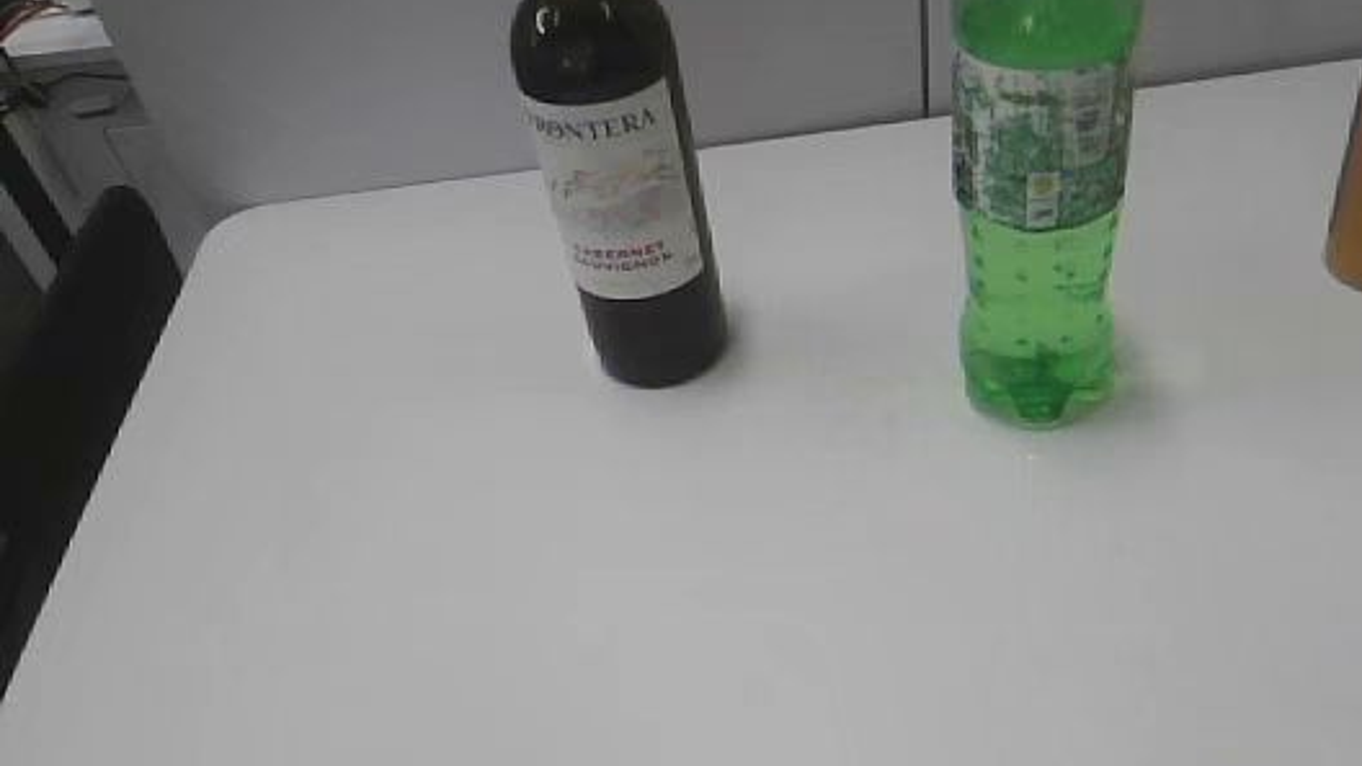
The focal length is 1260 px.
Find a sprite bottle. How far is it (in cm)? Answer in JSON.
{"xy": [1046, 34], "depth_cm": 40.7}
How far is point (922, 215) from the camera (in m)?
0.646
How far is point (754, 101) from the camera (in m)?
0.695
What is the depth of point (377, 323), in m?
0.610
